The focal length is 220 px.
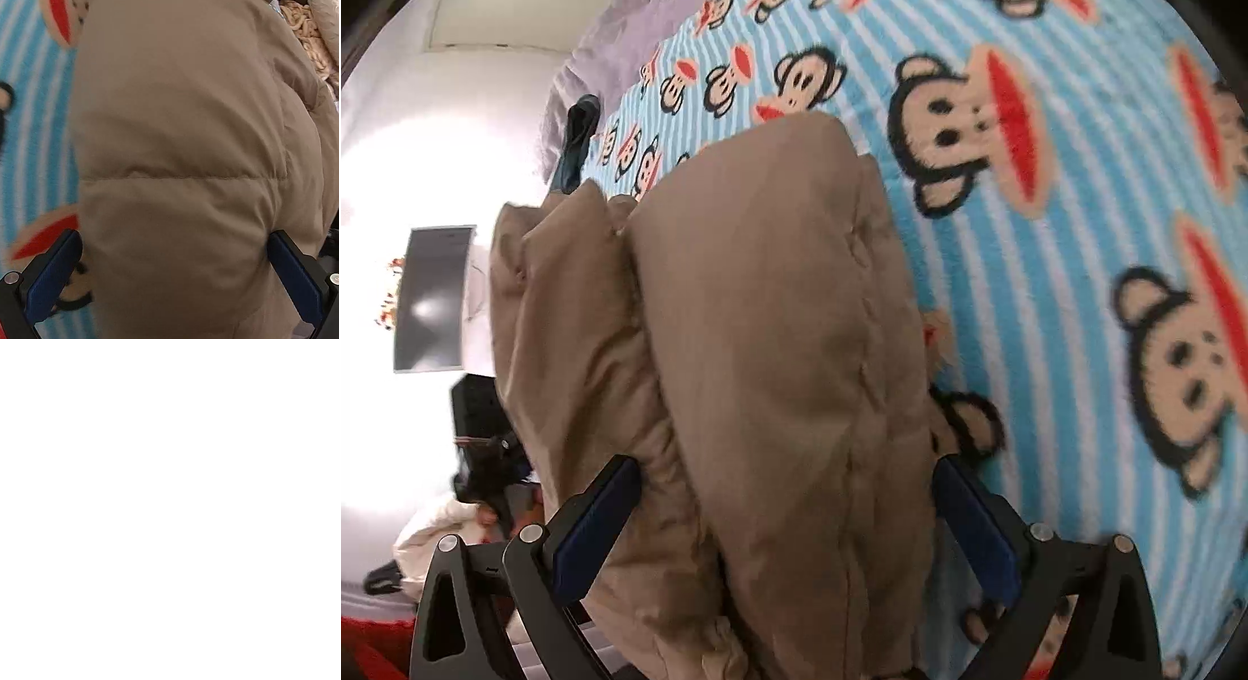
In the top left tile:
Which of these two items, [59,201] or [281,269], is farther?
[59,201]

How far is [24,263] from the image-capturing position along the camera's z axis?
11.1 centimetres

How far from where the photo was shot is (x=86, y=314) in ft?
0.43

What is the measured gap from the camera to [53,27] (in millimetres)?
118

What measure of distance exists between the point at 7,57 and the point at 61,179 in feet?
0.29

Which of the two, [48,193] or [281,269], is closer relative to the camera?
[281,269]

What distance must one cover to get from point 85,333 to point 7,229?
0.10 metres

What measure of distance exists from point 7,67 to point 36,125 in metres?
0.04

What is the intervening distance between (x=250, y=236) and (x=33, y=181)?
0.12m

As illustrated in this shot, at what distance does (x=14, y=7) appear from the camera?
0.306 ft

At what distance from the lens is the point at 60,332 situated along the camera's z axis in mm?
115

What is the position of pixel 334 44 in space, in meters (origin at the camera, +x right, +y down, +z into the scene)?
(0.543, -0.414, 0.499)

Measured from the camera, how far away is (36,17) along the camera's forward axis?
0.11 metres

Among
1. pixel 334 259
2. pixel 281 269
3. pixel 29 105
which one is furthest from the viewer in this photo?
pixel 334 259

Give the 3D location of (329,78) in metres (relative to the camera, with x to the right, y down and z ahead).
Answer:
(0.582, -0.332, 0.609)

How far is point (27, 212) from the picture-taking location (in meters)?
0.11

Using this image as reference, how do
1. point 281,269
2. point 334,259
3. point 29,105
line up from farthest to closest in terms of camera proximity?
point 334,259
point 29,105
point 281,269

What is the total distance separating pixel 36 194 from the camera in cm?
11.9

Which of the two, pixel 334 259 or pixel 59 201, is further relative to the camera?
pixel 334 259

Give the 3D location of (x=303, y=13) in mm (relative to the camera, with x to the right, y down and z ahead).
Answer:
(462, -540, 529)

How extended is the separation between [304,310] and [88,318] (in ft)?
0.47

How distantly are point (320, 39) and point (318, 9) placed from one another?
11.3 cm

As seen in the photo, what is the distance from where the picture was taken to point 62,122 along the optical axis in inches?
5.12
